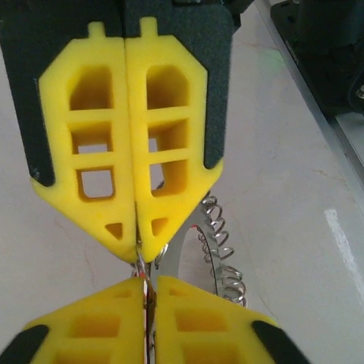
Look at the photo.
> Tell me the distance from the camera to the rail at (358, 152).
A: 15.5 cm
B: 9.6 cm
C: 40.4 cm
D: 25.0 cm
D: 25.0 cm
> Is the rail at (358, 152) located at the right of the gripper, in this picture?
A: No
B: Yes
B: Yes
